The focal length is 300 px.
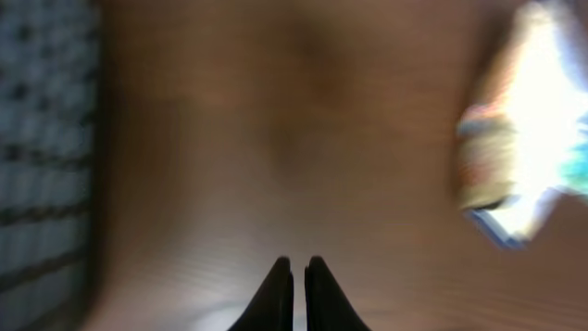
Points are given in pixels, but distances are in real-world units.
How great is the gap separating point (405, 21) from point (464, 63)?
0.081 metres

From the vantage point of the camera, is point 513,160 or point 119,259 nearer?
point 513,160

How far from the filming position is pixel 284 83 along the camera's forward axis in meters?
0.314

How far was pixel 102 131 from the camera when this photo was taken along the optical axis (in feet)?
0.969

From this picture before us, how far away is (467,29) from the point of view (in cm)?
33.4

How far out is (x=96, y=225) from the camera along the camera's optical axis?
286mm

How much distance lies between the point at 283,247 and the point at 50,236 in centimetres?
19.4

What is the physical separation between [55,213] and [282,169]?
0.195 m

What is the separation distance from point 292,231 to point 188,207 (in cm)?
10.4

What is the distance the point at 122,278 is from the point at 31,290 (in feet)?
0.235

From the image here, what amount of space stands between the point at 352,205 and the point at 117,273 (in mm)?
235

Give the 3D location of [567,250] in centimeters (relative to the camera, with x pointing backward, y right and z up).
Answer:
(-31.5, 29.3, -9.1)

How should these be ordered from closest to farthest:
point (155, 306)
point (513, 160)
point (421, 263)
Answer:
1. point (513, 160)
2. point (155, 306)
3. point (421, 263)

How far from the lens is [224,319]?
285 millimetres

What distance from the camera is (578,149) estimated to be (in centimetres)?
29.6

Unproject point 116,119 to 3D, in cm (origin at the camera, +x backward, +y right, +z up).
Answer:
(-29.8, -17.6, 4.6)

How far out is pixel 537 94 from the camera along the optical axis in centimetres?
27.1

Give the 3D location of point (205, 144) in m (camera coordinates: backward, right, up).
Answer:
(-0.302, -0.089, 0.021)

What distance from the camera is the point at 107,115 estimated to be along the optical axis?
0.976 feet

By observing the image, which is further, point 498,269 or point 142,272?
point 498,269

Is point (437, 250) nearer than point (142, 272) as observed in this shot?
No

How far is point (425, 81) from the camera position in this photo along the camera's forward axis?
1.064 feet

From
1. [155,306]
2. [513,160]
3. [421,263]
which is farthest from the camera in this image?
[421,263]
